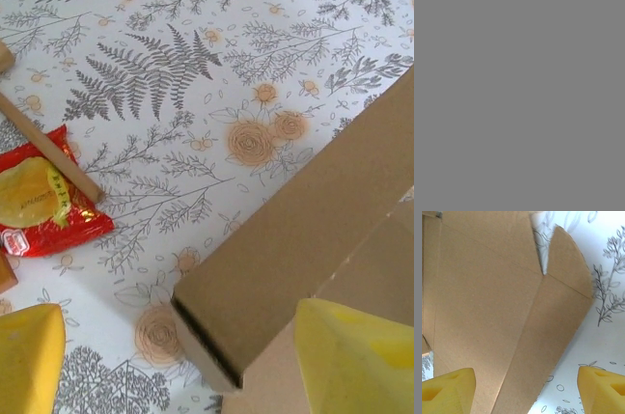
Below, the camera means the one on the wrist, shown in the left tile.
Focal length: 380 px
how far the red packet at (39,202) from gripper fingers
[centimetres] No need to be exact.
20
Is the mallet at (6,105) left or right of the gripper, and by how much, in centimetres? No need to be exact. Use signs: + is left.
14
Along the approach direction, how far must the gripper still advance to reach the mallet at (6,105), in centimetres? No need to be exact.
23
